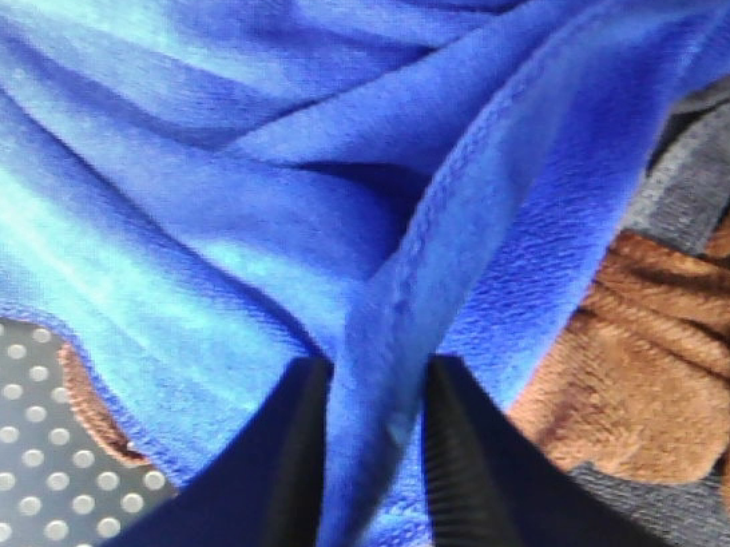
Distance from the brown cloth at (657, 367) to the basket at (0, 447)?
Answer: 183 mm
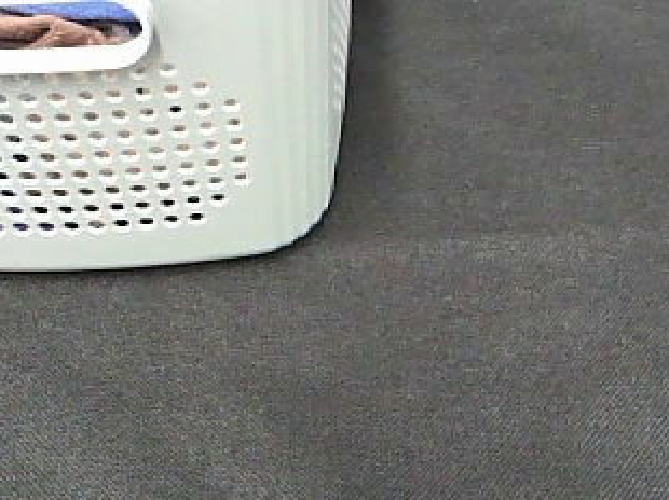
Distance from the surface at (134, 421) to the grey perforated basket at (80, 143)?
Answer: 111 mm
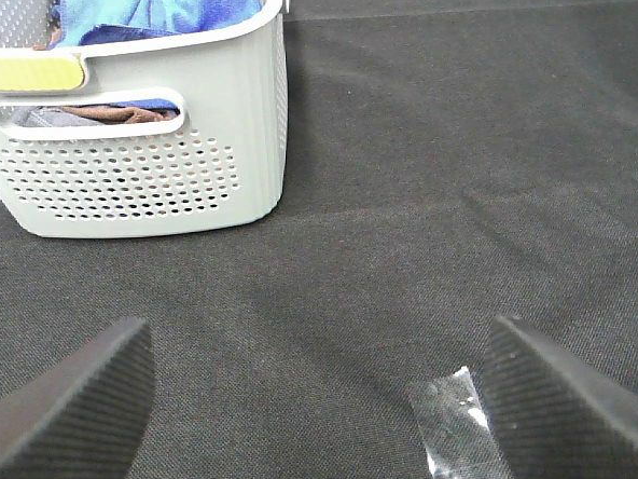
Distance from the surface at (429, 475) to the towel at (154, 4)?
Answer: 491 mm
